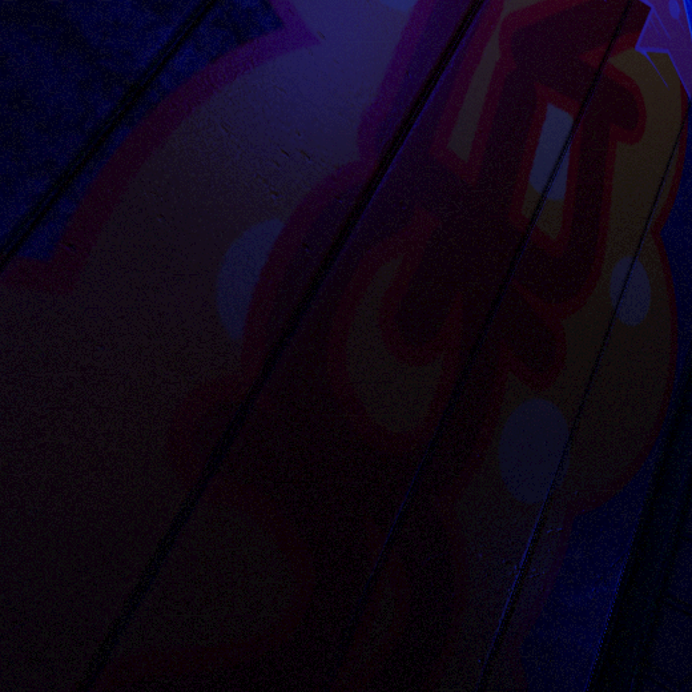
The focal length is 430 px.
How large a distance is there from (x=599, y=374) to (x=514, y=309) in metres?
0.80

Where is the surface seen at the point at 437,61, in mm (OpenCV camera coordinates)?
(430, -1346, 2030)

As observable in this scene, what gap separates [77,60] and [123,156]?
0.31 m

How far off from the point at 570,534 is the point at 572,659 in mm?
711

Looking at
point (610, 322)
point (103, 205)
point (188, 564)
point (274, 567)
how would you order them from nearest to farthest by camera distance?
1. point (103, 205)
2. point (188, 564)
3. point (274, 567)
4. point (610, 322)

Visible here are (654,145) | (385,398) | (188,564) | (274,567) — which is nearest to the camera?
(188,564)

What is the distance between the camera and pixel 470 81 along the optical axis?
2126 millimetres

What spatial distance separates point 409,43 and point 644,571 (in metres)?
3.25

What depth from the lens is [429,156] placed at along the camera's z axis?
2.00m

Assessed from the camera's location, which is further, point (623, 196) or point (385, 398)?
point (623, 196)

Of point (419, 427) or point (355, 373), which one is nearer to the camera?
point (355, 373)

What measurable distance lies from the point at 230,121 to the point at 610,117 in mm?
2399

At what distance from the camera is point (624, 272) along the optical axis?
271 centimetres

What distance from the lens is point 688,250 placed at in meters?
3.08

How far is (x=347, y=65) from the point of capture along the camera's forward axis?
181cm

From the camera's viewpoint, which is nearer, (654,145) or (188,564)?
(188,564)

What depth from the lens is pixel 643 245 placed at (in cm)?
281

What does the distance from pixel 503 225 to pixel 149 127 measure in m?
1.68

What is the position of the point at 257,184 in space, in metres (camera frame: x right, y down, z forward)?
(-0.34, -0.61, 1.62)

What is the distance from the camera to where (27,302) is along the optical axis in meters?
1.28

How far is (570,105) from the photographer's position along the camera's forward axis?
2484 mm

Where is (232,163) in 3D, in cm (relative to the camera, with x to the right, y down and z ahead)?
(-42, -68, 157)

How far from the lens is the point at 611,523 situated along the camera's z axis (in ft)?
8.59
